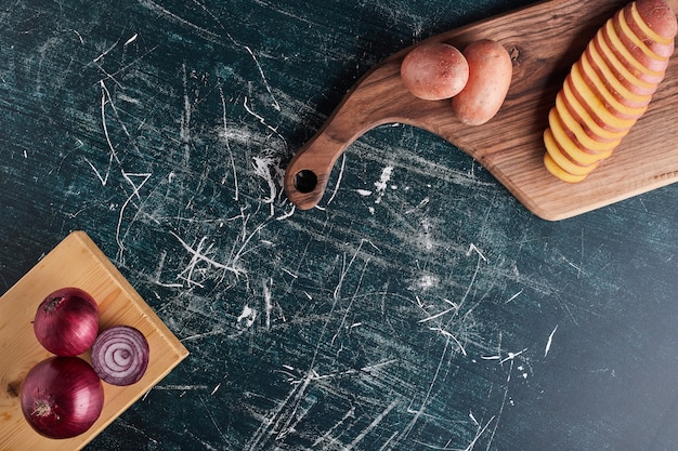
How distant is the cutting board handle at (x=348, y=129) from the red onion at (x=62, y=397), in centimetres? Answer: 35.8cm.
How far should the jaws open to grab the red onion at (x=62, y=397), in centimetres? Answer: 6.9cm.
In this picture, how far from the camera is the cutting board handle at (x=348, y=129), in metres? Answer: 0.942m.
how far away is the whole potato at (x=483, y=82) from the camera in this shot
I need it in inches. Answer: 35.3in.
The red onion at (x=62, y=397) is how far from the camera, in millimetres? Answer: 817mm.
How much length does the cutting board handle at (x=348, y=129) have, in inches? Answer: 6.9in.
